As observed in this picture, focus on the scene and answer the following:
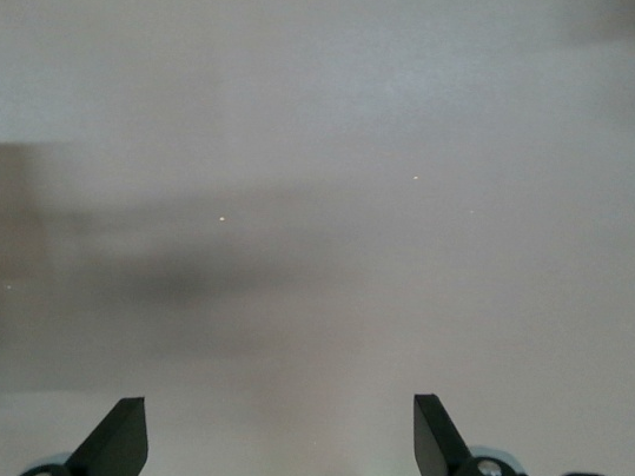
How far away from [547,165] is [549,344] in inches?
9.33

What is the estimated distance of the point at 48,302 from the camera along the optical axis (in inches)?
24.22

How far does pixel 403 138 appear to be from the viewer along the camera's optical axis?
54.8 cm

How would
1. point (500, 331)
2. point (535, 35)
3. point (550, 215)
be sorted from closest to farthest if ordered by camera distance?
point (535, 35) → point (550, 215) → point (500, 331)

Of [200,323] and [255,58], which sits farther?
[200,323]

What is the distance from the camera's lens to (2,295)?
61.5 centimetres

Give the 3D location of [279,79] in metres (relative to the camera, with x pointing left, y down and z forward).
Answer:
(0.045, -0.187, 0.536)

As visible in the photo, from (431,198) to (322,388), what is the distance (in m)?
0.30

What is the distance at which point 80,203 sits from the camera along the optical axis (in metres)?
0.58

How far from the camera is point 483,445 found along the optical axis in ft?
2.12

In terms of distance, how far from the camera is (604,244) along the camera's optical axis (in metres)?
0.57

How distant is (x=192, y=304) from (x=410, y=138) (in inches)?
13.92

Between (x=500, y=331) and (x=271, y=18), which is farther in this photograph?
(x=500, y=331)

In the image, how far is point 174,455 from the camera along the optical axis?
2.190ft

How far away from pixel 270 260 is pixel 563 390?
0.43 m

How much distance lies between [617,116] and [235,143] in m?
0.45

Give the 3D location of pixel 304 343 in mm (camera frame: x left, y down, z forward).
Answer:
(18, 143, 616)

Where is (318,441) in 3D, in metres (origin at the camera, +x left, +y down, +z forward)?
(-0.001, 0.292, 0.653)

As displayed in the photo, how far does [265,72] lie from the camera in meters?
0.54

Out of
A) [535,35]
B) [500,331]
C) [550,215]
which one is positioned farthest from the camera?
[500,331]

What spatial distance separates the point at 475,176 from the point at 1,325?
669 millimetres

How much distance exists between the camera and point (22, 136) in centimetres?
56.2
